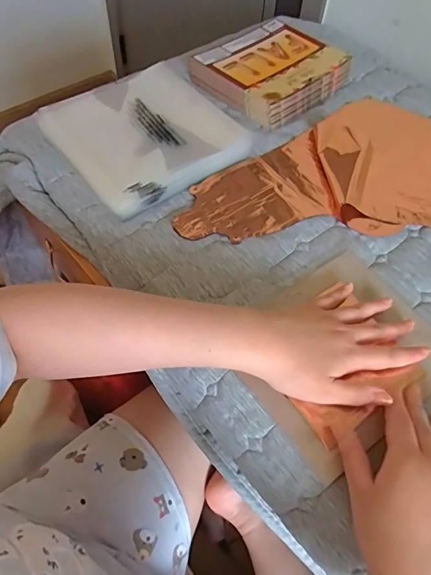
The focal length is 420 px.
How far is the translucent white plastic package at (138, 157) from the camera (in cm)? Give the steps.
Edges: (39, 113), (251, 144)
Real size: about 29.3 cm
Size in pixels = sqrt((251 - 39)^2 + (144 - 113)^2) = 214 px
Distance from the camera = focal length * real size / size in pixels = 420 * 29.3 / 214 = 57.5 cm
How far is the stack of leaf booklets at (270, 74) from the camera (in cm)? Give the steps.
Edges: (189, 66), (351, 57)
Real size: about 25.4 cm
Size in pixels = sqrt((351 - 189)^2 + (66 - 57)^2) = 162 px
Distance from the camera = focal length * real size / size in pixels = 420 * 25.4 / 162 = 65.9 cm
